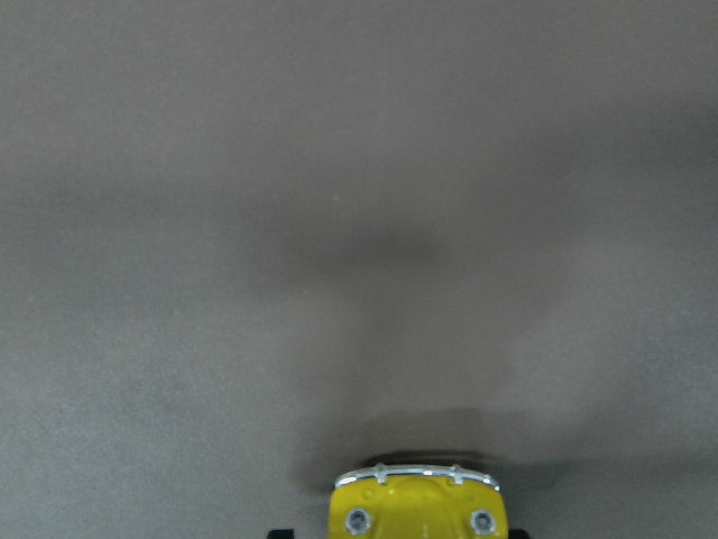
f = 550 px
Taking pixel x=606, y=29 as the reference, how far behind it is pixel x=440, y=430 in depth?
Estimated 5.0 cm.
Taking pixel x=683, y=220 as the reference, how far behind it is pixel x=7, y=449 in depth?
Estimated 4.1 cm.
Taking pixel x=359, y=100 as the reference, how far behind it is pixel x=15, y=441 in depth?
Estimated 5.0 cm.
Pixel x=563, y=142 — depth?
Approximately 10.2 cm.
I'd like to know the distance between pixel x=359, y=100 and pixel x=563, y=142.
About 3.8 cm apart.
